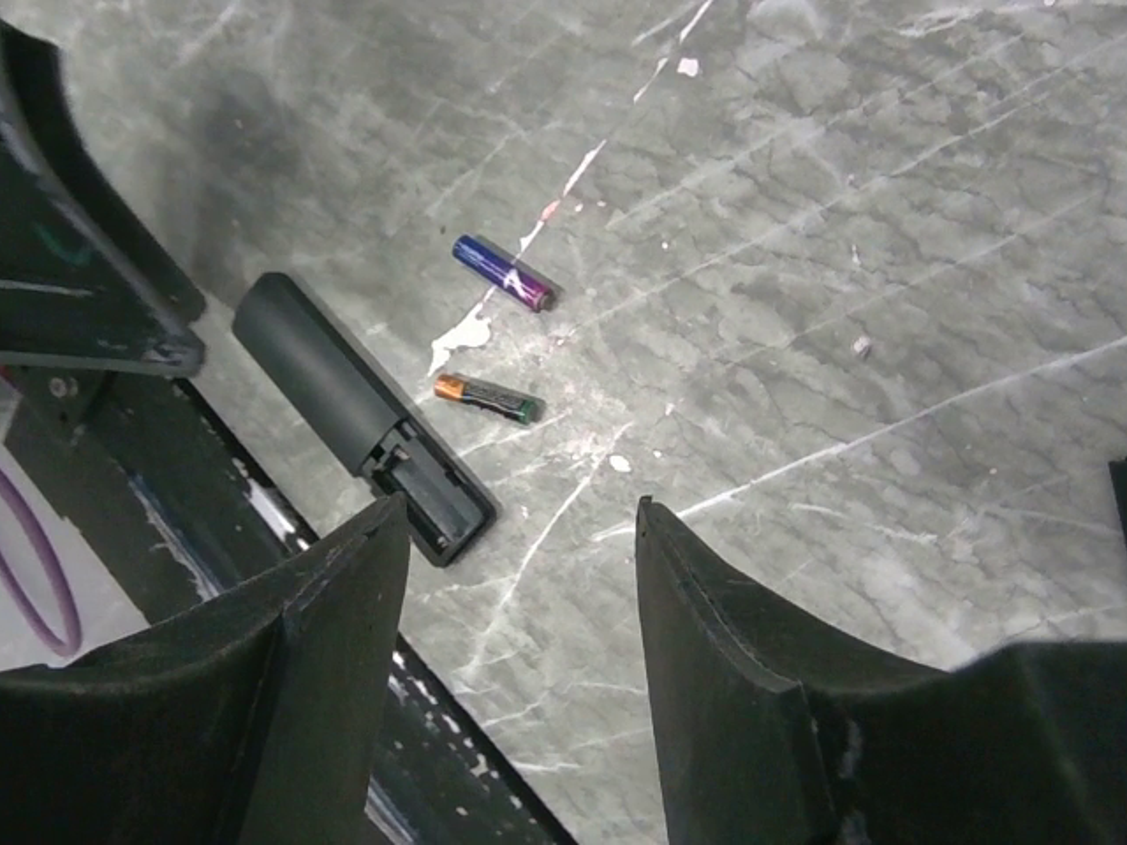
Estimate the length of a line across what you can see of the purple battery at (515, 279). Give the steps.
True size ≈ 4.5 cm
Opposite edges: (458, 241), (552, 303)
Size in pixels = √((552 − 458)² + (303 − 241)²) = 113 px
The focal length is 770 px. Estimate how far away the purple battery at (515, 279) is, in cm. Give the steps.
Depth = focal length × true size / size in pixels = 770 × 4.5 / 113 = 30.7 cm
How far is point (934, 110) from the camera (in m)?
0.233
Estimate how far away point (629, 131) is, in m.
0.273
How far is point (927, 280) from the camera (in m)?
0.240
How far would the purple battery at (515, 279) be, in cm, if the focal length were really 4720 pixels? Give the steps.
Depth = focal length × true size / size in pixels = 4720 × 4.5 / 113 = 188.0 cm
